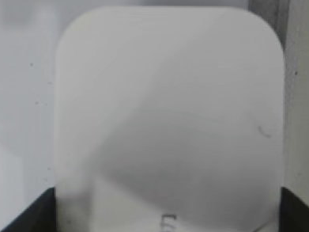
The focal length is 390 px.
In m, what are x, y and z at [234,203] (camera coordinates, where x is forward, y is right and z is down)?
(0.102, 0.021, 0.023)

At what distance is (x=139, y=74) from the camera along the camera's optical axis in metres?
0.102

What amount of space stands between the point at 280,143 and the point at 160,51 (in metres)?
0.040

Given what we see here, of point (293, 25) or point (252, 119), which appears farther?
point (293, 25)

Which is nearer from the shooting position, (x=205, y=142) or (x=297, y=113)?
(x=205, y=142)

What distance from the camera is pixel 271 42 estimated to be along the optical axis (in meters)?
0.101

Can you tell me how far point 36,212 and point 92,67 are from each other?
0.129 ft

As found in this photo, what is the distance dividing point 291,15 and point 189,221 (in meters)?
0.082

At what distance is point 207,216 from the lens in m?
0.102

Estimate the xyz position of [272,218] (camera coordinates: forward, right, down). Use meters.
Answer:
(0.103, 0.032, 0.028)

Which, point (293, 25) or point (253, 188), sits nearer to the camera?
point (253, 188)

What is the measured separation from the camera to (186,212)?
4.04 inches

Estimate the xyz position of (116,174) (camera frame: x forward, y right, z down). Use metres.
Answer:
(0.103, -0.010, 0.016)

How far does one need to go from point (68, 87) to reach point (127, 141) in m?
0.021

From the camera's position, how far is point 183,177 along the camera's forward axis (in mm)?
102

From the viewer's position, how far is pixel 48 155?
14.4cm

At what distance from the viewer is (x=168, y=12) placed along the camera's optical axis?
10.1 centimetres

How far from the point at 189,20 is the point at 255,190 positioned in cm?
4.8

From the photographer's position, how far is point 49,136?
0.143 m

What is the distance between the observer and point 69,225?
0.104 m
